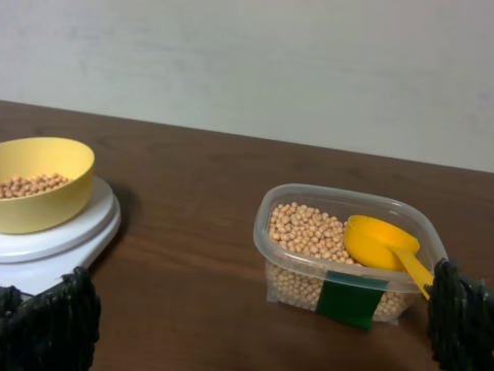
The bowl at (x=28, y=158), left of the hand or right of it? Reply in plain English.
The answer is left.
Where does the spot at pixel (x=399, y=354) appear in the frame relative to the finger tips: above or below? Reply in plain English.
In the frame, the spot at pixel (x=399, y=354) is below the finger tips.
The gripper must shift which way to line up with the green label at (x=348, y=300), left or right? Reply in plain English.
Easy: right.
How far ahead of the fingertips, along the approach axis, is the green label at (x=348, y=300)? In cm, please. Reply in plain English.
13.3 centimetres more.
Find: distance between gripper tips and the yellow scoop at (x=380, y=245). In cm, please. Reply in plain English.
Around 20.4 centimetres to the yellow scoop at (x=380, y=245).
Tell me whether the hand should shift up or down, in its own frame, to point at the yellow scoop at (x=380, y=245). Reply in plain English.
The gripper should go down.
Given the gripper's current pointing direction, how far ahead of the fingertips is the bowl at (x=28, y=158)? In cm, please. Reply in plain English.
Around 25.1 centimetres to go.
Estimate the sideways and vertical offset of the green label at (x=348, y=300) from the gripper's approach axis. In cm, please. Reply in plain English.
It's 7.2 centimetres to the right and 12.5 centimetres down.
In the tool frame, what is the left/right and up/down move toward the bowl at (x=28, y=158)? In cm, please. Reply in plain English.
To center the bowl at (x=28, y=158) on the tool axis, the gripper moves 24.0 centimetres to the left and 4.8 centimetres down.
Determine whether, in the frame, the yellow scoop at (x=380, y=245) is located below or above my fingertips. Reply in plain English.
The yellow scoop at (x=380, y=245) appears above the fingertips in the frame.
